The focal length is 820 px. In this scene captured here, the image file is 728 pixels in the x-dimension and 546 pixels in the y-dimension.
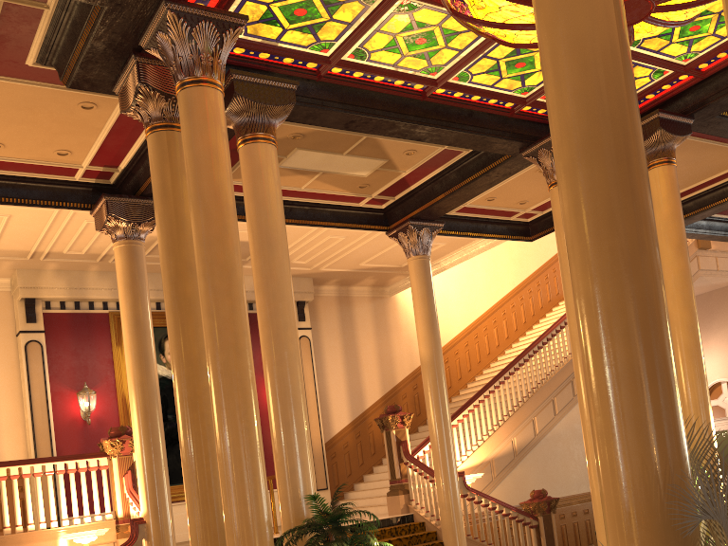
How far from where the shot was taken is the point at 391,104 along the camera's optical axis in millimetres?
9222

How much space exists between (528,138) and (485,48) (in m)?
2.01

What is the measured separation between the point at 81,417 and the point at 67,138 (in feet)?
20.7

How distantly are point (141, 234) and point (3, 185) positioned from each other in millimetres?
1568

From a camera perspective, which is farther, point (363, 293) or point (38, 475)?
point (363, 293)

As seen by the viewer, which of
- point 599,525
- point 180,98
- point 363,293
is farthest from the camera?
point 363,293

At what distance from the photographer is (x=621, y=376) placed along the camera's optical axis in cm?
292

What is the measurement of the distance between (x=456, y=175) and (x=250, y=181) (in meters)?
4.30

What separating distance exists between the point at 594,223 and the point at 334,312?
48.2ft

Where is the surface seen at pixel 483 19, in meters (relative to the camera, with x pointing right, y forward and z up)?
(1.02, 7.47, 2.14)

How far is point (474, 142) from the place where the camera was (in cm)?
1003

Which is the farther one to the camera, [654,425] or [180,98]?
[180,98]

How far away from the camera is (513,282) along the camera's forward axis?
20.4 meters

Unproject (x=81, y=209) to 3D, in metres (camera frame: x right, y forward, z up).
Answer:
(-3.43, 10.81, 0.71)

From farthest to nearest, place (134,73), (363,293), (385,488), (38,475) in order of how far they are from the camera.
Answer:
(363,293) → (385,488) → (38,475) → (134,73)

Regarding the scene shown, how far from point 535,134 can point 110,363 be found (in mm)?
8558

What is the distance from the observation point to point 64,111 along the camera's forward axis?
9.03m

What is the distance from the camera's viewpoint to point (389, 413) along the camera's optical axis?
13216mm

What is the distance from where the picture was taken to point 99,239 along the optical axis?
13.3 m

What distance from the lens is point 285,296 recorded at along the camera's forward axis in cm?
769

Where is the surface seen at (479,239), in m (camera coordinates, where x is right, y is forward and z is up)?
(2.13, 15.49, 0.62)

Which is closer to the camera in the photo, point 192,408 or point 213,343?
point 213,343

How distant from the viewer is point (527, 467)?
47.1ft
